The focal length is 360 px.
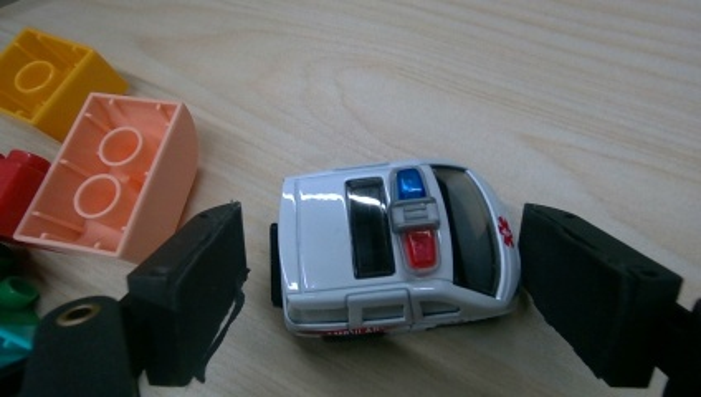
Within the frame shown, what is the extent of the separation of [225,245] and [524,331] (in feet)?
0.272

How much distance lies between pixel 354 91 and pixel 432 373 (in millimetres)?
96

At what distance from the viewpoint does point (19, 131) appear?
139mm

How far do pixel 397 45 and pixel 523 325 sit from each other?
0.107 m

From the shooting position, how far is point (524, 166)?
4.62 inches

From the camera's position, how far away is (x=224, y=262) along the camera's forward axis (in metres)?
0.077

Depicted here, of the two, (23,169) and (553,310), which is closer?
(553,310)

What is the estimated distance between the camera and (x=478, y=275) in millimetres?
81

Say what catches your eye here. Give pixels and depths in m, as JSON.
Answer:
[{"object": "white toy emergency car", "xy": [389, 243], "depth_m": 0.072}]

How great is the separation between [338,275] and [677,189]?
0.113m

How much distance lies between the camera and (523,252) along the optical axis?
86mm

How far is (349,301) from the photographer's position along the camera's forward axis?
0.070 meters

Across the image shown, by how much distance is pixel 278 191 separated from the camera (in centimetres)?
12.1

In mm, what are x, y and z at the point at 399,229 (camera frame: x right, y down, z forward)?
(10, 6, 70)

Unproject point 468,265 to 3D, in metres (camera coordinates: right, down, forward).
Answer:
(0.027, 0.015, 0.081)

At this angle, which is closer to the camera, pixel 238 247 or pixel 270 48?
pixel 238 247

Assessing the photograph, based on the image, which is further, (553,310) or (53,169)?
(53,169)

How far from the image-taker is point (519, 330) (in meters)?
0.099
